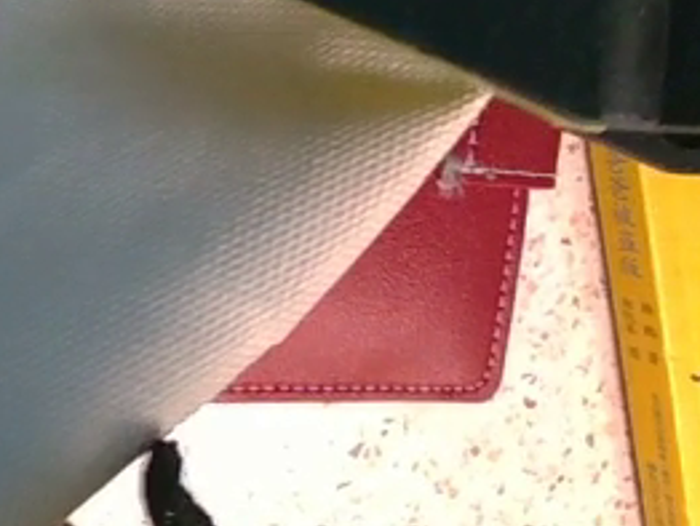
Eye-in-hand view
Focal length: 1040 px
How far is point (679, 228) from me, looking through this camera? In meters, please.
0.234 m.
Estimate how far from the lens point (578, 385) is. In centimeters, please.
24.6 cm.
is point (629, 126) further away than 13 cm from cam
No.
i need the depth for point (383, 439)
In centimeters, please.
21.7 cm.
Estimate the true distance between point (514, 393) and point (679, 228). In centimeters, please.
4.9 cm.
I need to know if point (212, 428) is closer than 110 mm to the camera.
No.
